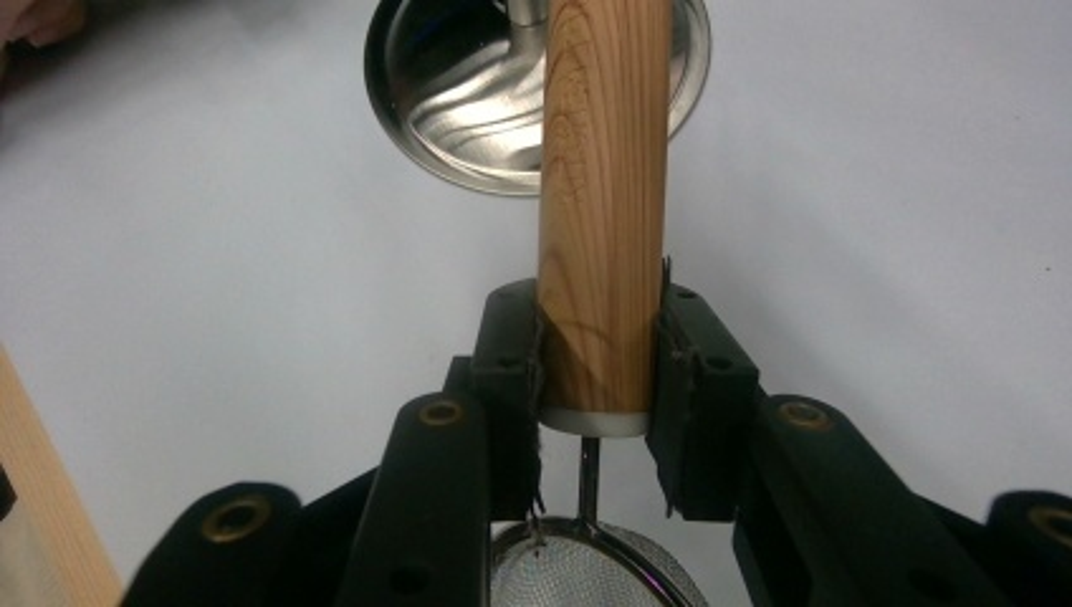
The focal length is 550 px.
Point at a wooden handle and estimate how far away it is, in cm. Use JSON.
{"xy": [608, 34], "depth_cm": 9.0}
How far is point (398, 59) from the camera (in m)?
0.239
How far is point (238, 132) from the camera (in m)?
0.237
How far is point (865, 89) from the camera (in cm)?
22.0
